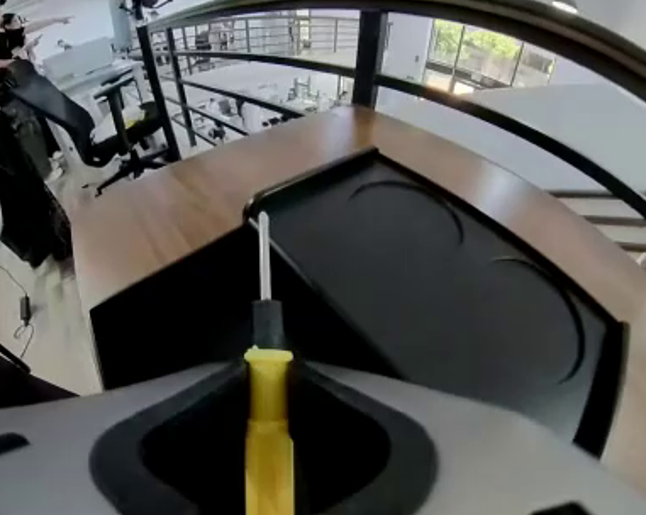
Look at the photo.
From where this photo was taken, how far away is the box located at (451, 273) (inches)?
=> 6.1
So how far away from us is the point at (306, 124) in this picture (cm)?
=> 45.1
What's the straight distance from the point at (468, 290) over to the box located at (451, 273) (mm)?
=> 14
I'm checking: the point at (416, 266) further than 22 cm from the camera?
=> no
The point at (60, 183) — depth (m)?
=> 1.543
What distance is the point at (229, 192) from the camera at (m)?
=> 0.300
